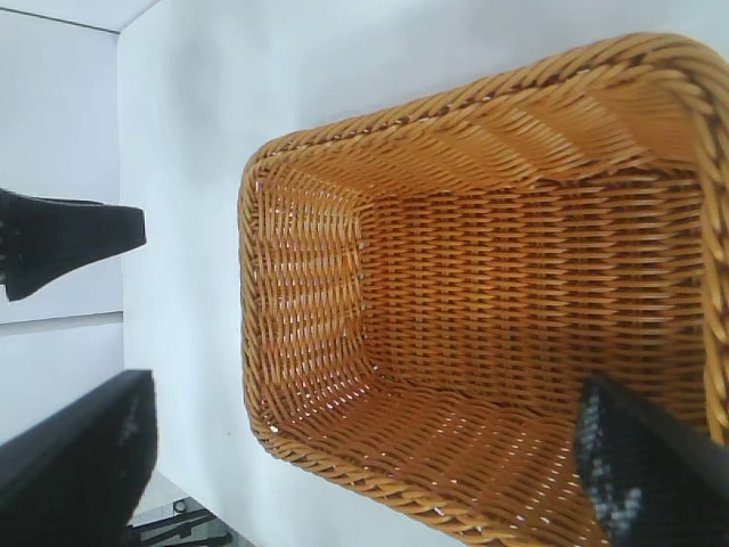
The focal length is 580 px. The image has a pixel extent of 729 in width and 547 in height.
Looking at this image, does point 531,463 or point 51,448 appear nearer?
point 51,448

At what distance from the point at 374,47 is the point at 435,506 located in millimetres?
292

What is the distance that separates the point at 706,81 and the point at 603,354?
0.486 feet

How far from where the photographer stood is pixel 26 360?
2.407 feet

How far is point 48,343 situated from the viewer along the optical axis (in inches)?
29.52

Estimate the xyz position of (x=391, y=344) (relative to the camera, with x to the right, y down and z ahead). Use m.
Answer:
(0.012, 0.055, 0.396)

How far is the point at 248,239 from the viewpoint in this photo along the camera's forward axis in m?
0.37

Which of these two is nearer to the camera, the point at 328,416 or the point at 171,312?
the point at 328,416

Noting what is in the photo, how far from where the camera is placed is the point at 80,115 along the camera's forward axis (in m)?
0.76

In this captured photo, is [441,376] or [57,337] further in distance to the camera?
[57,337]

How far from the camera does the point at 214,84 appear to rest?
579mm

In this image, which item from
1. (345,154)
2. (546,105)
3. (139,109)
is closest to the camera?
(546,105)

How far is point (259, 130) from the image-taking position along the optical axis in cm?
52.0

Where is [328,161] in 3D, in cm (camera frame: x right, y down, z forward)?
(-2.5, -5.5, 33.2)

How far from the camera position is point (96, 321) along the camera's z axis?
0.78 meters

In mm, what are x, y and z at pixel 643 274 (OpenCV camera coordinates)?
(124, 6, 279)

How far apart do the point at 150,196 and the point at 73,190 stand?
0.13 meters

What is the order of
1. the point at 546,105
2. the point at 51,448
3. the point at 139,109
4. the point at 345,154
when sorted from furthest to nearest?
the point at 139,109 → the point at 345,154 → the point at 546,105 → the point at 51,448

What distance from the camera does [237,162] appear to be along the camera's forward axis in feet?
1.80

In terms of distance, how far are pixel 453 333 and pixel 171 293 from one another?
412 mm

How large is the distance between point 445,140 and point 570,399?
14.5cm

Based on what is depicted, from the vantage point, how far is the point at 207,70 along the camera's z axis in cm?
58.9

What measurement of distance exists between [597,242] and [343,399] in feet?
0.61
